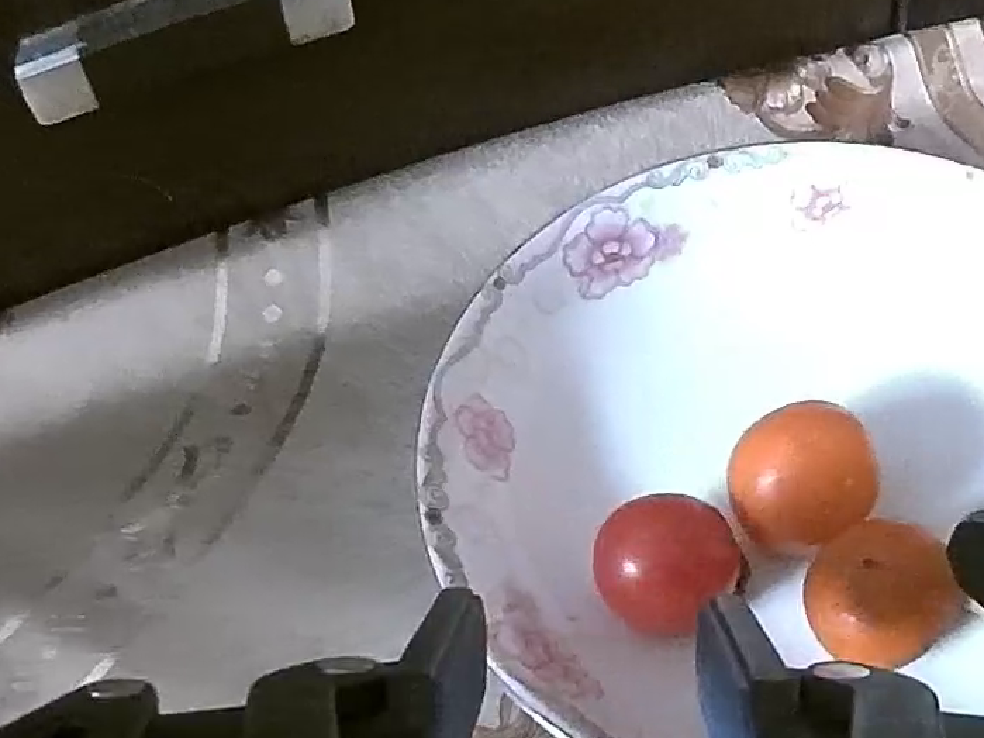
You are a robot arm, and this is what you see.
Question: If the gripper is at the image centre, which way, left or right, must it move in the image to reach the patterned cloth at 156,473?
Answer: Left.

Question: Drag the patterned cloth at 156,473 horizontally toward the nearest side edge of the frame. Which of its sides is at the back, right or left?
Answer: Right.

